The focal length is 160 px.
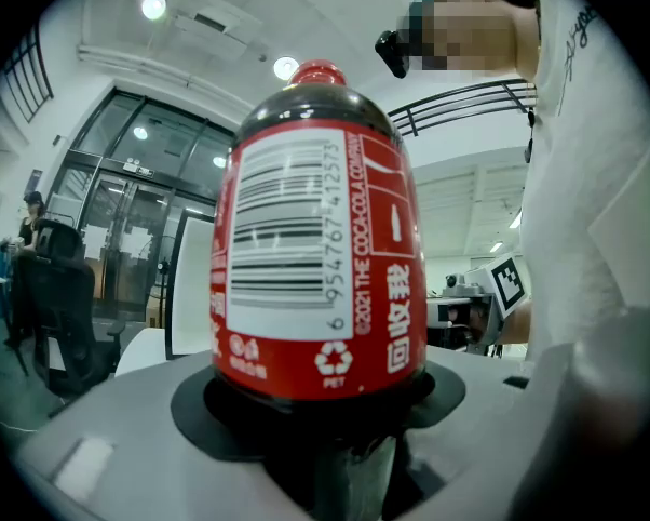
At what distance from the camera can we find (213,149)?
2.633 meters

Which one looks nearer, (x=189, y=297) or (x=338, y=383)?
(x=338, y=383)

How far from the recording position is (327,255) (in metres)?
0.050

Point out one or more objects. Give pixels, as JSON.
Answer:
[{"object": "clear plastic cola bottle", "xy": [319, 248]}, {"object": "black square marker", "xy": [506, 283]}, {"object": "black office chair", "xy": [57, 303]}]

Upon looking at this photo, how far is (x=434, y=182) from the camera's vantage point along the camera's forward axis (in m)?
1.614

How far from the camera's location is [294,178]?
5.2cm

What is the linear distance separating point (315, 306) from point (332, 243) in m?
0.020

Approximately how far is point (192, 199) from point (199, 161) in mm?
828

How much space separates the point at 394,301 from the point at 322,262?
2.8 centimetres

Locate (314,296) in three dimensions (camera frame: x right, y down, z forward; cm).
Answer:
(-0.3, 1.1, 4.8)

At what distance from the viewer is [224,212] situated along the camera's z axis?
0.063 m

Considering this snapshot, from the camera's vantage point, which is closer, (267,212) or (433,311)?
(267,212)

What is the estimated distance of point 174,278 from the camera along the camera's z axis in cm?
36.9

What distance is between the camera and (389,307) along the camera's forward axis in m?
0.051

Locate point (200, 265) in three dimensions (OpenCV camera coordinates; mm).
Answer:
(-526, 19, 591)

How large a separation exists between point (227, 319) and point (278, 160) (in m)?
0.063

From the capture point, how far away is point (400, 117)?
4.779 ft

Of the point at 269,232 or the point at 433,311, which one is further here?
the point at 433,311
